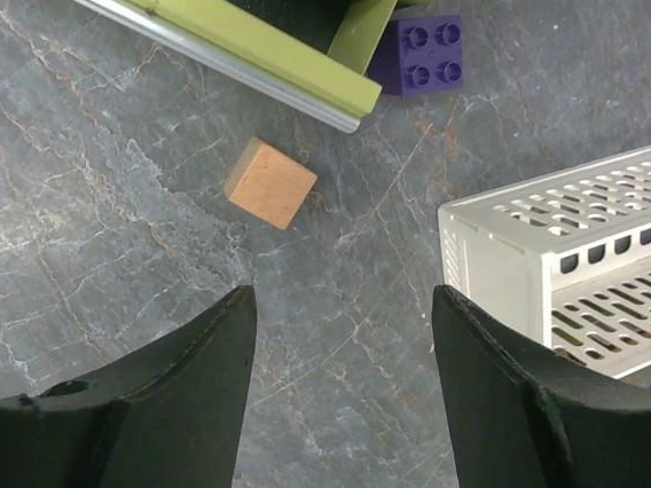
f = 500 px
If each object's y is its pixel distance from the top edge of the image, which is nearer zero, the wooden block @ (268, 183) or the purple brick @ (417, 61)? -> The purple brick.
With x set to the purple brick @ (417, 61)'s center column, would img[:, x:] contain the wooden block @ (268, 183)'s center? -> No.
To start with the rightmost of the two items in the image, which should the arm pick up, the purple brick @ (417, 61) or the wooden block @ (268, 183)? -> The purple brick.
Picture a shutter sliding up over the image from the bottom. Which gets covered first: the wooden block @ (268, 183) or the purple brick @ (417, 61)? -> The wooden block.
